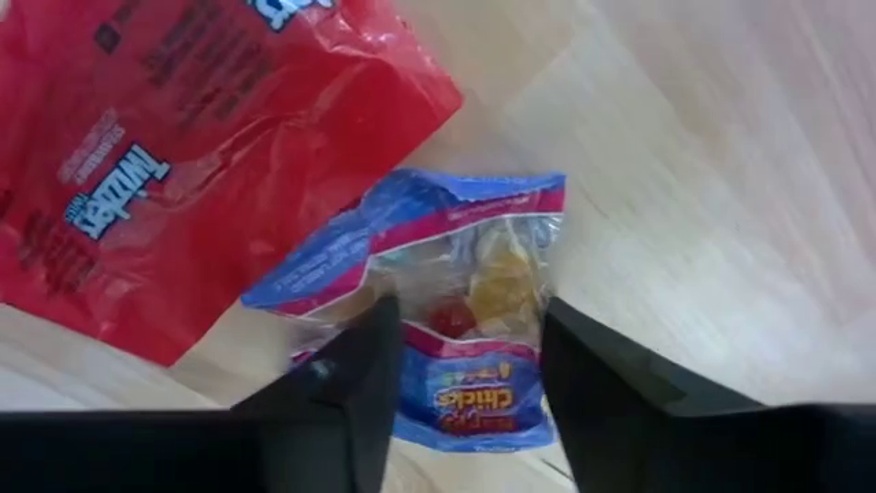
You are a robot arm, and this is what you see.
What left-right shift would put the TCP in line with the red sweet near x=452, y=317? (in cm) Return JSON. Positive means right.
Answer: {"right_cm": -0.7}
